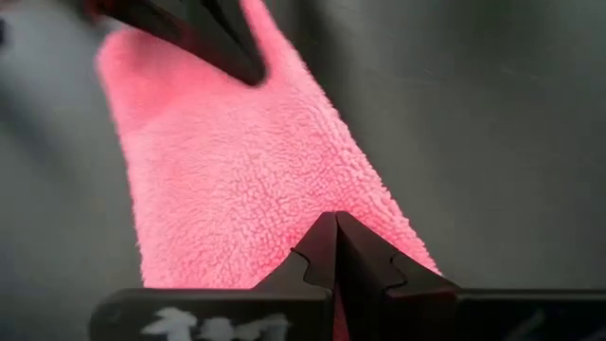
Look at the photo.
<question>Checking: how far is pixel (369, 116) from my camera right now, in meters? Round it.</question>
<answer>around 0.10 m</answer>
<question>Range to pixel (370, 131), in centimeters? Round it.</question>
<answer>around 10 cm</answer>
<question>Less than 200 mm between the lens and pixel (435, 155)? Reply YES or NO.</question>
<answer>YES</answer>
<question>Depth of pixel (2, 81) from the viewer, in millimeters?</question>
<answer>around 142 mm</answer>
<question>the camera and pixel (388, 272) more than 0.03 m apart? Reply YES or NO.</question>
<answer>YES</answer>
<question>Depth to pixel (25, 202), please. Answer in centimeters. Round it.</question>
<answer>around 12 cm</answer>
